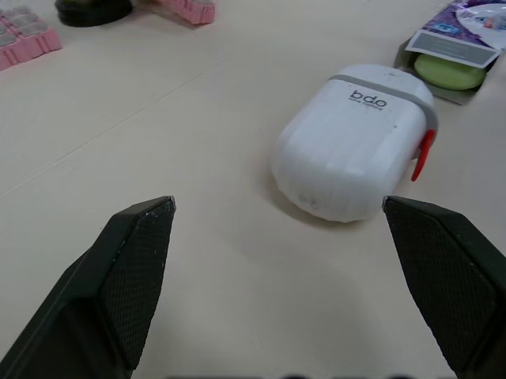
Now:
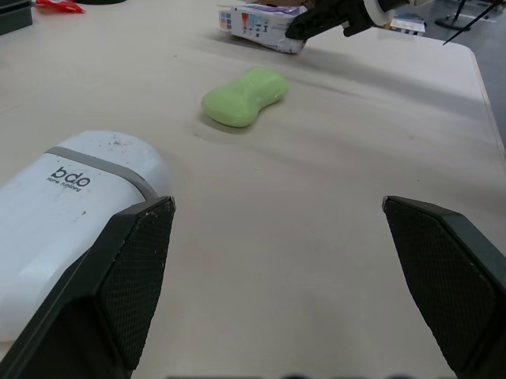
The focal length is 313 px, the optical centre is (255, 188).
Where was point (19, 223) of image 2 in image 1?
[346, 130]
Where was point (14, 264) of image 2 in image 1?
[359, 159]
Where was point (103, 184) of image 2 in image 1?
[398, 106]
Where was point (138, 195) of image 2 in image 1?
[423, 120]
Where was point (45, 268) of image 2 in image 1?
[383, 165]
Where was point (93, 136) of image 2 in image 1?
[367, 67]
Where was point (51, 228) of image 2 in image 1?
[374, 136]
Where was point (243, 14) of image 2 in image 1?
out of view
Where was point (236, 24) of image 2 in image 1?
out of view
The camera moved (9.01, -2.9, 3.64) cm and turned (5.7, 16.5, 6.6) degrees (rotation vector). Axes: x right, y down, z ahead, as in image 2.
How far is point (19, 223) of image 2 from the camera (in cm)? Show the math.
Match in image 1: (346, 130)
Lens distortion: too large to triangulate
Depth by eye ≈ 12.1 cm
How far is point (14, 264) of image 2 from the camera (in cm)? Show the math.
Match in image 1: (359, 159)
Lens distortion: too large to triangulate
Depth by eye ≈ 11.0 cm
